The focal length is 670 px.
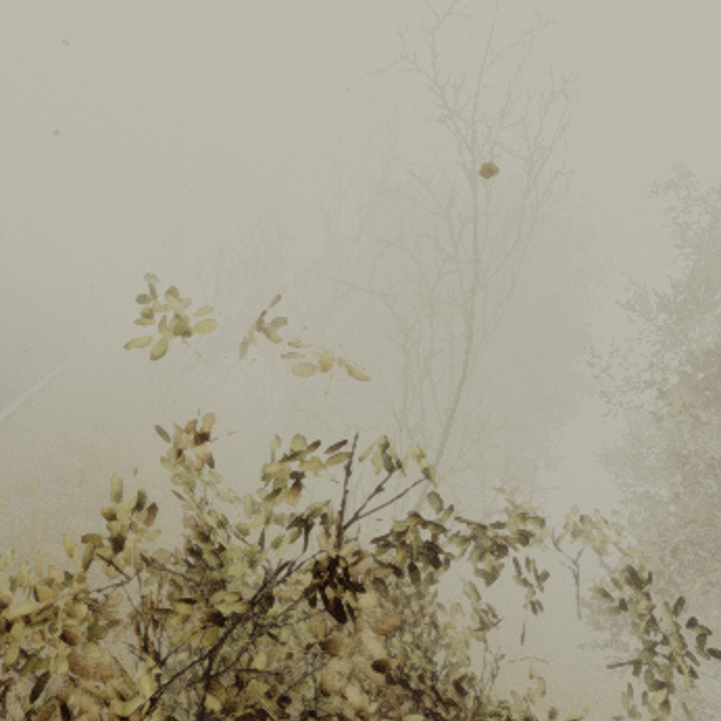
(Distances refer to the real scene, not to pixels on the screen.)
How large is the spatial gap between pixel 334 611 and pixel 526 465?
1067 inches

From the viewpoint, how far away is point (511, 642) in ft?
72.2

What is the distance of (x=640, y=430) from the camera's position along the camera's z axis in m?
26.1

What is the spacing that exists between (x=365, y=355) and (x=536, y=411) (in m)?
7.49

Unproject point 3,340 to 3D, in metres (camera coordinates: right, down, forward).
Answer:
(-14.10, -0.76, 24.28)

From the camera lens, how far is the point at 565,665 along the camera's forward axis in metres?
23.7

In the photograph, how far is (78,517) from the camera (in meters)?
13.0

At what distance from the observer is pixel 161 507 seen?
17.2 meters

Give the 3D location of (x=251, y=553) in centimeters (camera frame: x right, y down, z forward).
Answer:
(-58, 97, 343)

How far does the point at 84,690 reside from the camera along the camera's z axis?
118 inches

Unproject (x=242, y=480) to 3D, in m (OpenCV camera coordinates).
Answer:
(-4.29, 4.16, 23.54)

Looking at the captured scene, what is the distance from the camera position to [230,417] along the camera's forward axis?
3416 cm

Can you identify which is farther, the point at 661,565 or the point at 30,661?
the point at 661,565

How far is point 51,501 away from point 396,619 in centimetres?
1313

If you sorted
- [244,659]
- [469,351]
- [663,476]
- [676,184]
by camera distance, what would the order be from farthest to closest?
[663,476]
[676,184]
[469,351]
[244,659]

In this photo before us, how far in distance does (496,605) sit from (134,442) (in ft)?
45.6

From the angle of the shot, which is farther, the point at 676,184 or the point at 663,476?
the point at 663,476

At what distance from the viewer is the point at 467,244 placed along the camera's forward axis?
29351 mm

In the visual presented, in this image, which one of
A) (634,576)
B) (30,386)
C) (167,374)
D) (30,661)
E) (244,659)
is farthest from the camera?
(167,374)

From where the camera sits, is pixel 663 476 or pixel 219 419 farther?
pixel 219 419

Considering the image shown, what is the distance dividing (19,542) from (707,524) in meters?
11.8

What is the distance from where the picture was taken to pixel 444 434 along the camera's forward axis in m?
14.4

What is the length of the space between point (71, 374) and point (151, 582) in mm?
24573
